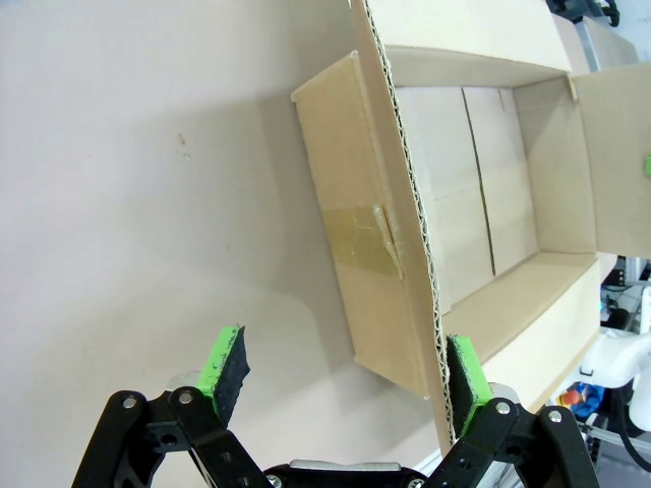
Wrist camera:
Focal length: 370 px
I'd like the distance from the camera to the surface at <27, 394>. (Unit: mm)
Estimated at 194 mm.
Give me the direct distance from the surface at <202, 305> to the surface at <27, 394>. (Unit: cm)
16.3 cm
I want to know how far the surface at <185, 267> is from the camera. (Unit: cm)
26.3 cm, roughly.
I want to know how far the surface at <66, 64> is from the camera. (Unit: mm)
Depth: 206 mm.
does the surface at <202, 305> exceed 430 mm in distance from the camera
No
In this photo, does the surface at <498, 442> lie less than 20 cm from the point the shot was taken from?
Yes
